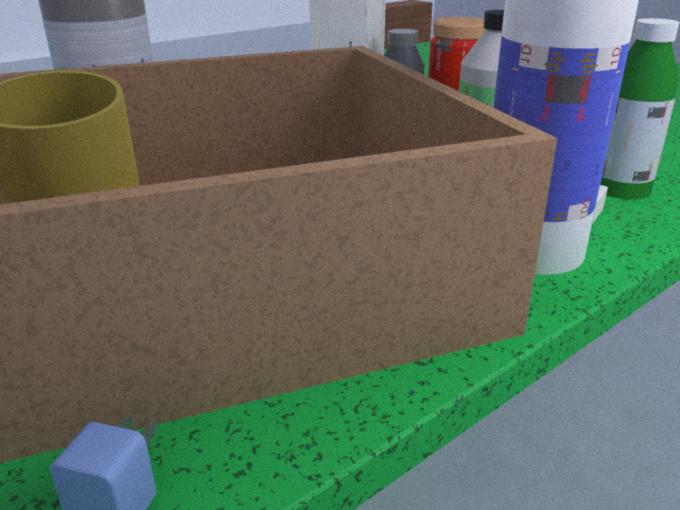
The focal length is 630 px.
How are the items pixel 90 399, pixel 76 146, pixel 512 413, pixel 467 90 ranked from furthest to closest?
pixel 512 413 → pixel 467 90 → pixel 76 146 → pixel 90 399

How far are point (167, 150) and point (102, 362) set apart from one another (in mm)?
256

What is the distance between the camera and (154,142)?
0.49 meters

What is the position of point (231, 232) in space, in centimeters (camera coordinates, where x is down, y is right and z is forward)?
(-1.0, -4.7, 27.3)

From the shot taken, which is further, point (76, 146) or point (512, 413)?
point (512, 413)

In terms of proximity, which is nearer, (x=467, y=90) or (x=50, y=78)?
(x=50, y=78)

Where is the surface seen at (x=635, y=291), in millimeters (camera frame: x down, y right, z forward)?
(25, 200, 425)

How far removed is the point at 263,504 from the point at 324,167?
14.7 centimetres

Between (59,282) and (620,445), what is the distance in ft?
3.92

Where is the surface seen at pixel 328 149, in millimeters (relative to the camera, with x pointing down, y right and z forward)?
(-92, -10, 546)

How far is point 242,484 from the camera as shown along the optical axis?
10.80 inches

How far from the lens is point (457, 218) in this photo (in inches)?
12.31

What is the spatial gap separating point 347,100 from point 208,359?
0.30 metres

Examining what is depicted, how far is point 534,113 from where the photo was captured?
0.38m

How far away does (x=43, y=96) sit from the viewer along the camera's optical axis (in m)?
0.37

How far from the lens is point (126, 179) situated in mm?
358

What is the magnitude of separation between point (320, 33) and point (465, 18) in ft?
0.50

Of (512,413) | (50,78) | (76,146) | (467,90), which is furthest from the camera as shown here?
(512,413)

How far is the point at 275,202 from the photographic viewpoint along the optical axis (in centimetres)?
27.4

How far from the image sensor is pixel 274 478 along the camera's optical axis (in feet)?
0.91

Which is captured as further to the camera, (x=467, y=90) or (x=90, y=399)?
(x=467, y=90)

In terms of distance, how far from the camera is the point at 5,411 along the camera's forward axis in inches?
10.82

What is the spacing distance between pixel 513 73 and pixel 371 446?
0.24 metres
